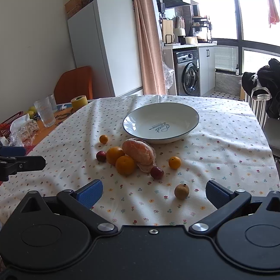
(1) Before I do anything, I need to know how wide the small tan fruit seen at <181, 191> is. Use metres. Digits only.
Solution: 0.025
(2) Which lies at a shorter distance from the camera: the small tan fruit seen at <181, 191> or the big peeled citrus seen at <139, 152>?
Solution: small tan fruit
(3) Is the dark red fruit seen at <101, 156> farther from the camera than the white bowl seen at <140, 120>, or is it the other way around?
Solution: white bowl
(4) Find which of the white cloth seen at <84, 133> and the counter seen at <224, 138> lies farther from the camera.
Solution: white cloth
